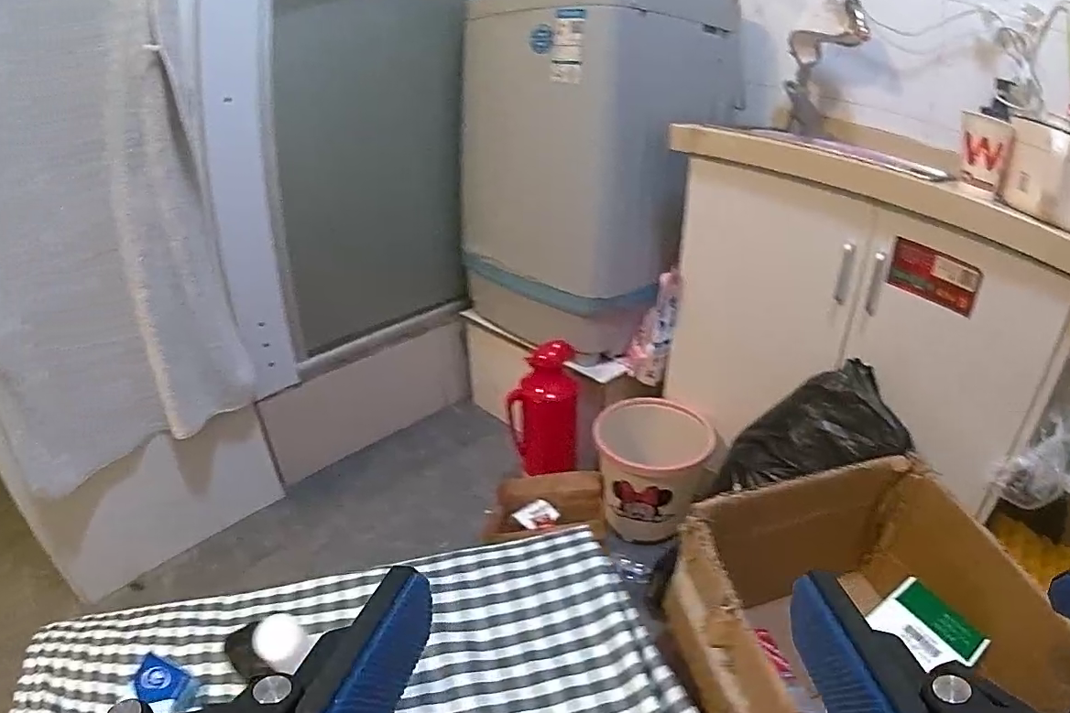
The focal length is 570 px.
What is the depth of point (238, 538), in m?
1.072
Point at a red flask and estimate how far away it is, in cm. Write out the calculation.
Pixel: (547, 396)
Opposite edges: (506, 408), (576, 408)
Size in pixels = 576 - 506 = 70 px
Actual size: about 14.5 cm
Depth = focal length * actual size / size in pixels = 570 * 14.5 / 70 = 118.1 cm
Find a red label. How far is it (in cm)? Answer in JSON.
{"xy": [923, 272], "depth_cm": 73.1}
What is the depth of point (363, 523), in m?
1.156
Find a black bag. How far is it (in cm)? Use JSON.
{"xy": [837, 421], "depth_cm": 82.8}
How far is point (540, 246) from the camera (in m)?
1.100
